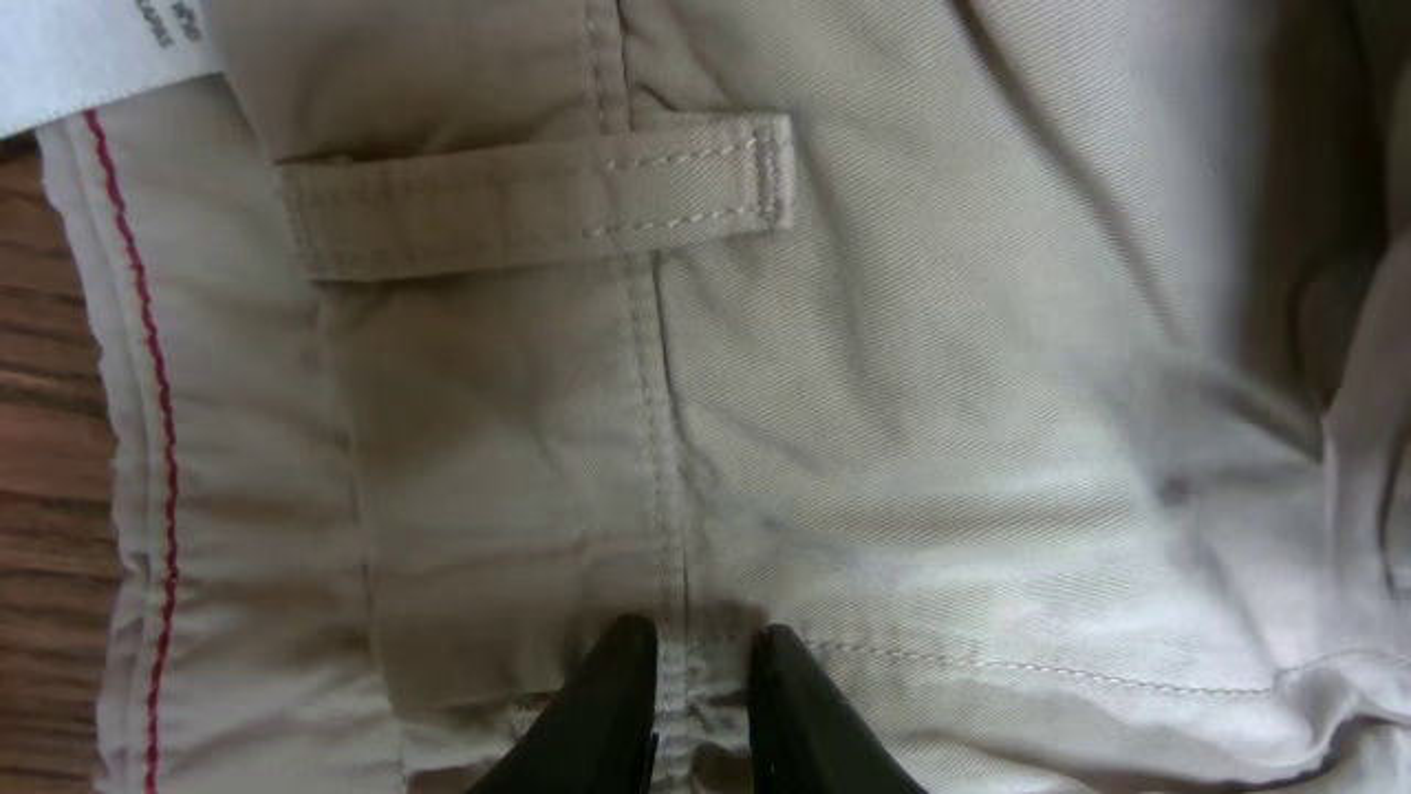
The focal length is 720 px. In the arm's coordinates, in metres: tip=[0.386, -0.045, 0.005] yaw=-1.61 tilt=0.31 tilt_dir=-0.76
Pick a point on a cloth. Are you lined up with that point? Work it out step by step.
Cloth: at (957, 411)
Going straight down, the gripper lands at: (699, 648)
Error right in the image ≈ 0.032 m
Error up in the image ≈ 0.033 m
Image right, in the arm's axes = (cos(yaw), sin(yaw)) = (cos(-1.61), sin(-1.61)) = (-0.039, -0.999)
Image up, in the arm's axes = (-sin(yaw), cos(yaw)) = (0.999, -0.039)
Move = error right * image right + error up * image up = 0.032 * (-0.039, -0.999) + 0.033 * (0.999, -0.039) = (0.032, -0.033) m
New position = tip + move = (0.386, -0.045) + (0.032, -0.033) = (0.418, -0.078) m
Distance to move = sqrt(0.032^2 + (-0.033)^2) = 0.046 m
Lined up (within 0.02 m)? 0.046 >= 0.02, so no
